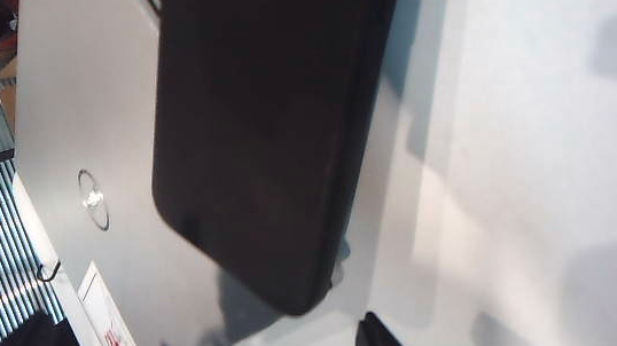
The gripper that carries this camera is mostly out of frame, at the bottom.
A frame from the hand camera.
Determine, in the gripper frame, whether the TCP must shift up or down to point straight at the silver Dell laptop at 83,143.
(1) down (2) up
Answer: (1)
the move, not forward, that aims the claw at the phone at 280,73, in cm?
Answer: right 1.4cm and up 1.8cm
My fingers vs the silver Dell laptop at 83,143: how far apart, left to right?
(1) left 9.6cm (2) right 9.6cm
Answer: (1)
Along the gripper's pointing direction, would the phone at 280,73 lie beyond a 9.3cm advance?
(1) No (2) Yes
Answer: (1)
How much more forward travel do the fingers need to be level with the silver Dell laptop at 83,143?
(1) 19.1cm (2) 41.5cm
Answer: (1)
